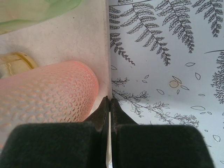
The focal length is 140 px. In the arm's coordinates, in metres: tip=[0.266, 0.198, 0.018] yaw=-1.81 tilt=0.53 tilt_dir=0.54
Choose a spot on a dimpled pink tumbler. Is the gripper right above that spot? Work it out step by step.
Dimpled pink tumbler: at (45, 94)
Where the gripper would land: (112, 98)
Offset right in the image ~ -0.021 m
Offset up in the image ~ 0.039 m
Image right, in the arm's axes = (cos(yaw), sin(yaw)) = (cos(-1.81), sin(-1.81)) = (-0.237, -0.972)
Image up, in the arm's axes = (-sin(yaw), cos(yaw)) = (0.972, -0.237)
Move = offset right * image right + offset up * image up = -0.021 * (-0.237, -0.972) + 0.039 * (0.972, -0.237) = (0.043, 0.011) m
New position = tip + move = (0.266, 0.198) + (0.043, 0.011) = (0.309, 0.209) m
Distance to move = sqrt(0.043**2 + 0.011**2) = 0.044 m
Lined up (within 0.02 m)? 0.044 >= 0.02, so no
